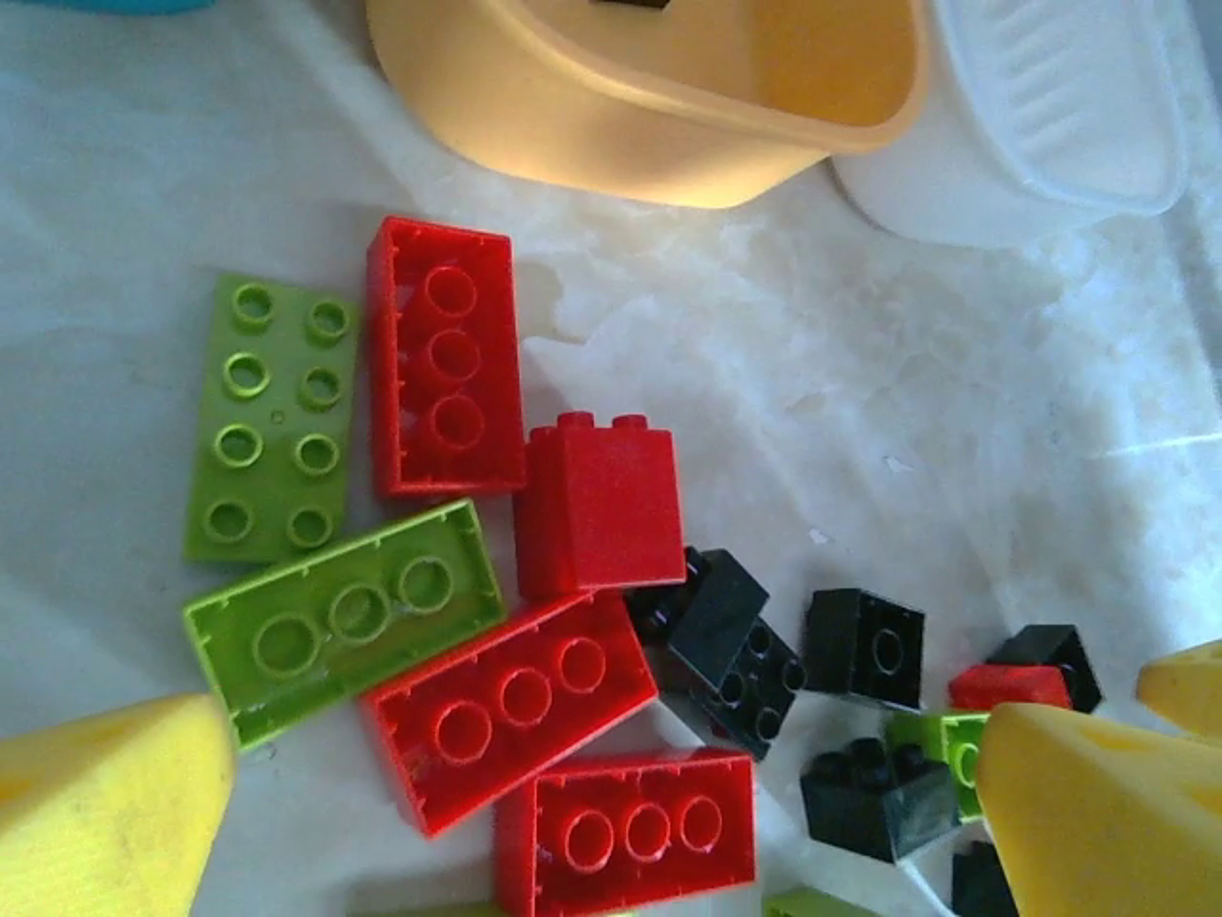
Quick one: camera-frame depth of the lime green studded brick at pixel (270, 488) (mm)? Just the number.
160
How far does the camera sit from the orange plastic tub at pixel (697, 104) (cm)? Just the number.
17.0
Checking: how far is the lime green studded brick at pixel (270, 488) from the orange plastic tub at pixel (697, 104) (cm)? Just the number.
12.8
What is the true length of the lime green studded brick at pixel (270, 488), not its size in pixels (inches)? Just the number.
2.4
